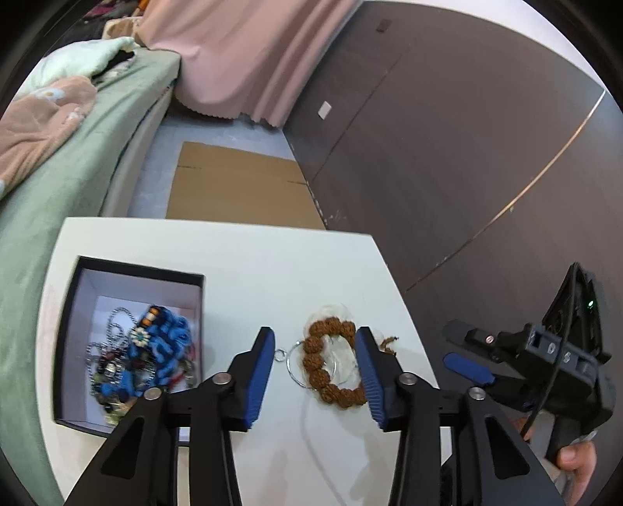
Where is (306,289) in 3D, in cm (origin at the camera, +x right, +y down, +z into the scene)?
(-0.8, 2.1, 26.5)

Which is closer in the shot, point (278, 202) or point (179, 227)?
point (179, 227)

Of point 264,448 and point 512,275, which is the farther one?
point 512,275

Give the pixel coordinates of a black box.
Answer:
(74,304)

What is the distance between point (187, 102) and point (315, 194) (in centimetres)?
92.3

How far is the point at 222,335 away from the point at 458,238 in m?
0.620

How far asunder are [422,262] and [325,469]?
0.633m

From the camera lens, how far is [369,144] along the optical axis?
837mm

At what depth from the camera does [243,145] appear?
1.180 m

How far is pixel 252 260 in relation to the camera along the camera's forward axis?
253 mm

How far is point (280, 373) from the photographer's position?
0.200m

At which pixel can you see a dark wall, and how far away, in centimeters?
(448, 136), 55.7 centimeters

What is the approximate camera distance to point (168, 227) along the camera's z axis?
0.724 ft

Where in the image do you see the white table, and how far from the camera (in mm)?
[241, 264], 243 mm

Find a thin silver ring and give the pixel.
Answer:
(293, 364)

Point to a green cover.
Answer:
(58, 167)

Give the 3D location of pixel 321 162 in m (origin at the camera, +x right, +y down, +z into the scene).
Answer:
(0.037, -0.539, 1.111)

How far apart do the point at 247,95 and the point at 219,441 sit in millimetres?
1536

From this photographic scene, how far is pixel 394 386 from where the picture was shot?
0.075 meters

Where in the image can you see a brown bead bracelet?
[331,366]

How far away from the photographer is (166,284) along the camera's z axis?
148 millimetres

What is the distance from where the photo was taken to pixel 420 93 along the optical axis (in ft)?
1.996

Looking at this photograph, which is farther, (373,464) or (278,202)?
(278,202)
